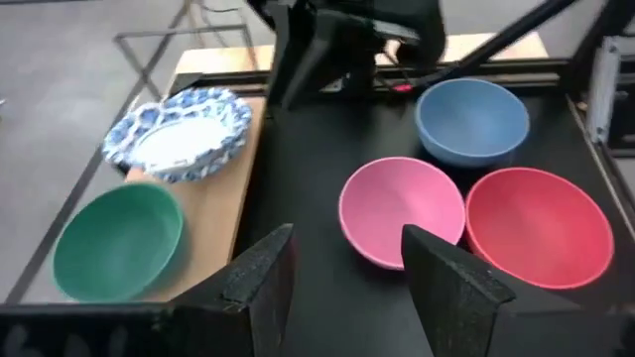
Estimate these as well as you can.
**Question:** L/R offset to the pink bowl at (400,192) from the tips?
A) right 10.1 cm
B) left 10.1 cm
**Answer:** A

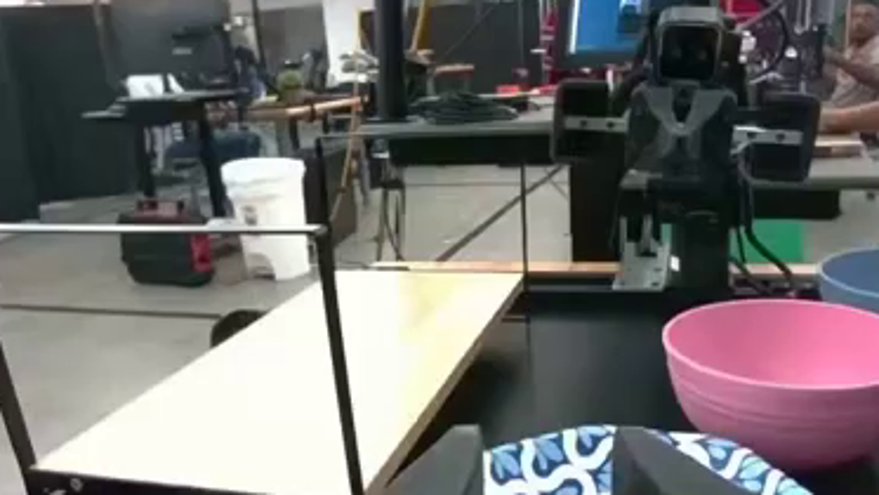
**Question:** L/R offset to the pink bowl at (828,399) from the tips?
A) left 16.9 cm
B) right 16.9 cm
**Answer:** B

